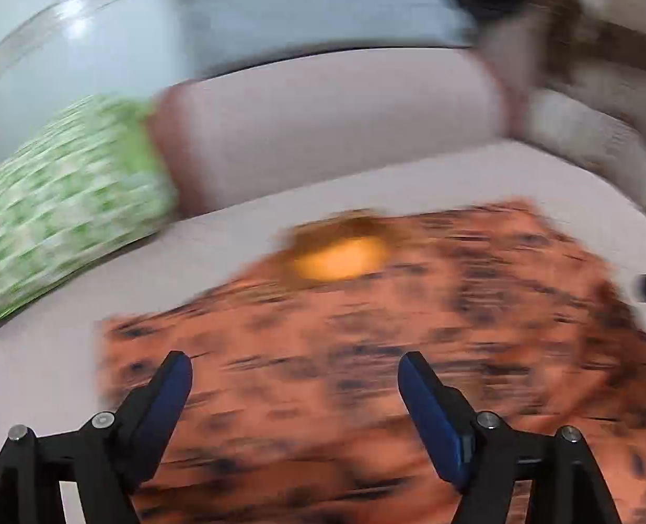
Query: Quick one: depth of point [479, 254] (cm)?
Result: The depth is 30.0 centimetres.
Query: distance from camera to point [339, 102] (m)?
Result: Around 0.485 metres.
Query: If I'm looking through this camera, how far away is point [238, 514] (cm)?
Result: Roughly 13.7 centimetres from the viewpoint.
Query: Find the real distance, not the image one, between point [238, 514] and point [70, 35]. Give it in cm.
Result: Just about 92.6 centimetres.
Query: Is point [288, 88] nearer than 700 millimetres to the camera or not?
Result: Yes.
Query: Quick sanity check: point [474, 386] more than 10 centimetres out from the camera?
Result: Yes.
